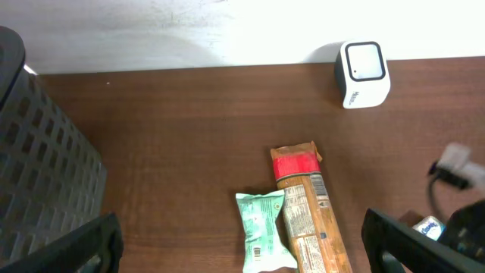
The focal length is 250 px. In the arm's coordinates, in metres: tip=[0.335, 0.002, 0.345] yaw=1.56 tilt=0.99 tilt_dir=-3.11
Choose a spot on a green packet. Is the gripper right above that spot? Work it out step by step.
Green packet: pixel (268, 256)
Going straight down, the gripper lands at: (254, 267)
Offset right in the picture ≈ 0.023 m
Offset up in the picture ≈ 0.014 m
Picture right, in the arm's axes = (cos(yaw), sin(yaw)) = (cos(1.56), sin(1.56)) = (0.011, 1.000)
Picture up, in the arm's axes = (-sin(yaw), cos(yaw)) = (-1.000, 0.011)
Move = offset right × picture right + offset up × picture up = 0.023 × (0.011, 1.000) + 0.014 × (-1.000, 0.011) = (-0.014, 0.023) m
New position = tip + move = (0.335, 0.002) + (-0.014, 0.023) = (0.321, 0.025) m
Length of the move = √((-0.014)² + 0.023²) = 0.027 m
Lined up (within 0.02 m)? 0.027 ≥ 0.02, so no
